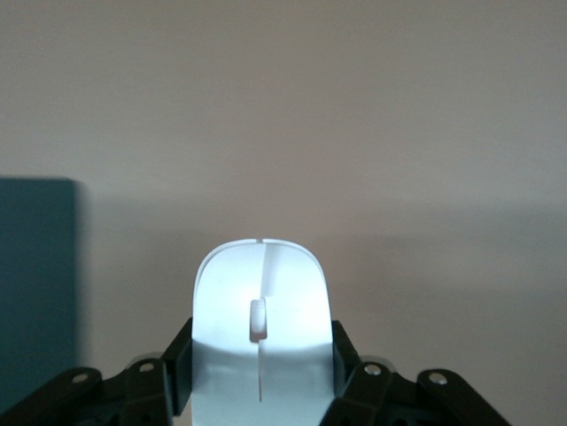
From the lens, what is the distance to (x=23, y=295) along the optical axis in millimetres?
280

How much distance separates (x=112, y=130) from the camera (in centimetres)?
27.1

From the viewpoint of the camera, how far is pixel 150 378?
0.364ft

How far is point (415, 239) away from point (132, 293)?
22.8cm

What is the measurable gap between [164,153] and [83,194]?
74 millimetres

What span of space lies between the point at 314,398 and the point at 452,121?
220mm

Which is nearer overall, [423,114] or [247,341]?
[247,341]

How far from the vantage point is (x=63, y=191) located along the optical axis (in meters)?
0.275

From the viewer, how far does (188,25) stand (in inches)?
10.40

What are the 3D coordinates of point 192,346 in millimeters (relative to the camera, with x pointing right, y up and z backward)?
(-36, -49, -130)

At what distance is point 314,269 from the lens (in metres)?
0.133

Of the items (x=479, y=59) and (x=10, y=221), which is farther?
(x=10, y=221)

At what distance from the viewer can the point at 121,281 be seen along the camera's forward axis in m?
0.276

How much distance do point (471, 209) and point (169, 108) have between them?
0.801ft

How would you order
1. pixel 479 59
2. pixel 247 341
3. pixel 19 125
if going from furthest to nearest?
pixel 19 125 → pixel 479 59 → pixel 247 341

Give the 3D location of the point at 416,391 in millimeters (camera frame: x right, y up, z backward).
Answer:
(42, -56, -110)

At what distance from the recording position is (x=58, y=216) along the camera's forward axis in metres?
0.276

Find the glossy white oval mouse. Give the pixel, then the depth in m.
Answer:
(263,337), 0.127 m
